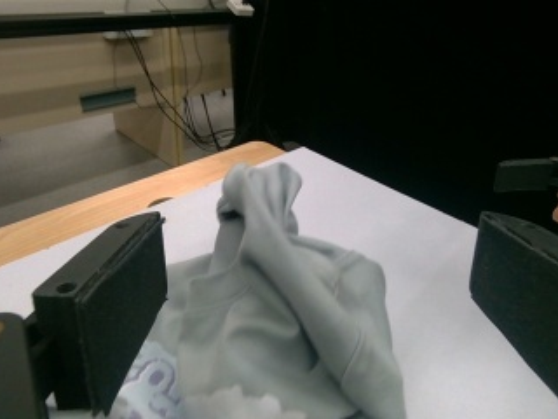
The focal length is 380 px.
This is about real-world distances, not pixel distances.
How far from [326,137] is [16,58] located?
100.4cm

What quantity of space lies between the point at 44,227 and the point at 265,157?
339 millimetres

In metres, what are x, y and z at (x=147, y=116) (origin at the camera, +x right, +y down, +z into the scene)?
(-0.600, -0.426, 1.712)

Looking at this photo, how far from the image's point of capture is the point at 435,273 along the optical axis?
39.8 centimetres

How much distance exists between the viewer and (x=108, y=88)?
4.500 feet

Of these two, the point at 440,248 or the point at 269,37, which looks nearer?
the point at 440,248

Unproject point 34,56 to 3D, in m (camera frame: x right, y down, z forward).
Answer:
(-0.785, -0.490, 1.192)

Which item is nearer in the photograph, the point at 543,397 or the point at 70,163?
the point at 543,397

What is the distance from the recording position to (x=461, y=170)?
92.8 cm

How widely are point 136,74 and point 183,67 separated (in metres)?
0.177

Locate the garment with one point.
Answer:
[292,295]

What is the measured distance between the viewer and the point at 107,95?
1377 millimetres

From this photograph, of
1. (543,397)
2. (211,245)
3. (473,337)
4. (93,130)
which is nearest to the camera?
(543,397)

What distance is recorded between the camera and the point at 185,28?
1382 millimetres

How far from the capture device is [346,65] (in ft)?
3.465

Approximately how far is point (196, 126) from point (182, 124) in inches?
10.87

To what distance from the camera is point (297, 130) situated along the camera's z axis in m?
1.294

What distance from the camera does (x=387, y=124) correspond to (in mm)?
1026
